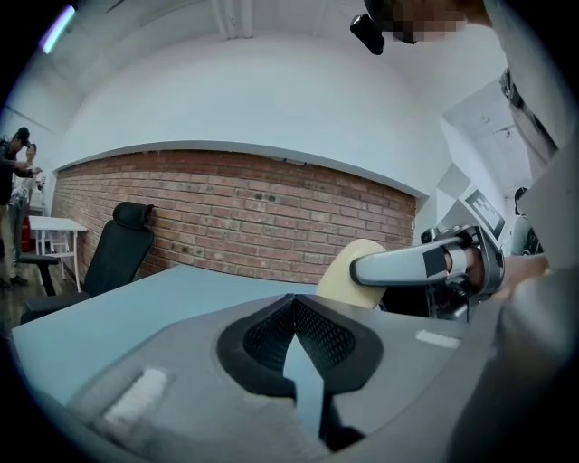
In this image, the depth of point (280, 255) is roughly 717 mm.
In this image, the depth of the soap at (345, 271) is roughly 113 mm.
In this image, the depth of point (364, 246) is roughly 120 mm.
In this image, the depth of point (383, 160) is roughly 657 mm.
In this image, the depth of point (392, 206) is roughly 814 mm.
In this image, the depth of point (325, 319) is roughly 66 mm.
